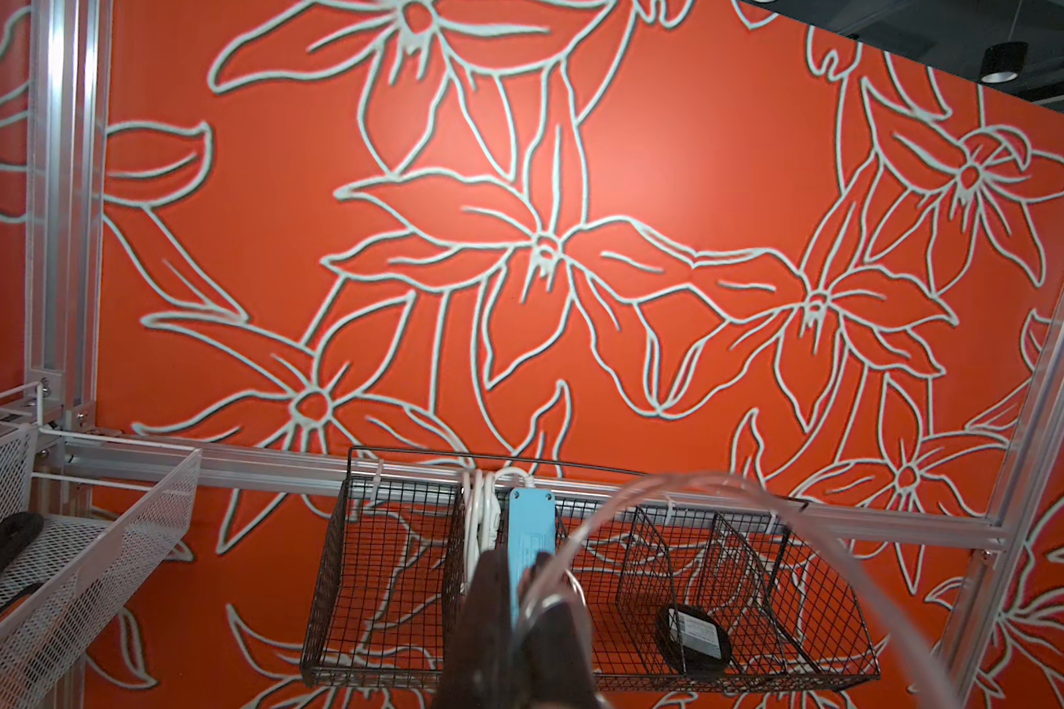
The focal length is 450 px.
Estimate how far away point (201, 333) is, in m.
0.43
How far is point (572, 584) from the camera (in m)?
0.57
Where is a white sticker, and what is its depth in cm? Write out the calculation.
Location: (697, 631)
Opposite edges: (670, 624), (719, 642)
Span in the image = √((719 − 670)² + (642 − 624)²) = 52 px
Physical span ≈ 5.7 cm
Depth = focal length × physical span / span in the image = 450 × 5.7 / 52 = 49.3 cm
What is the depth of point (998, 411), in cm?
64.1
